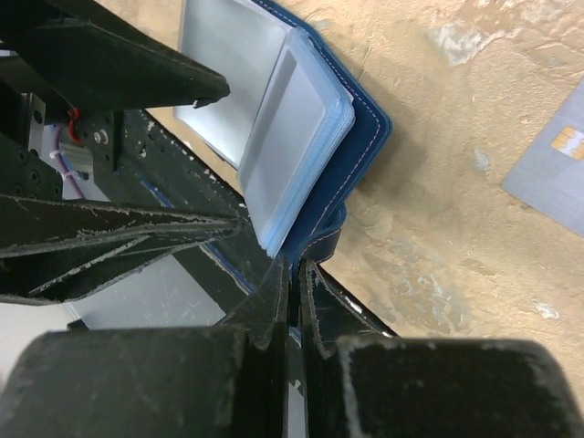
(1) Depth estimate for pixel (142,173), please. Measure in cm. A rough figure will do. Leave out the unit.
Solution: 32
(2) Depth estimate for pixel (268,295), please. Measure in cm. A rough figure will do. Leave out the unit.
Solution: 10
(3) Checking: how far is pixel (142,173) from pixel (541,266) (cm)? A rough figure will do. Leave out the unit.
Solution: 30
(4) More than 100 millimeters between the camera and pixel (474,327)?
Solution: Yes.
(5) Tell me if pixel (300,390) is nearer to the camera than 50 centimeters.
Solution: Yes.
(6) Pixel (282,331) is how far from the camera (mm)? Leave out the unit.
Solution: 78
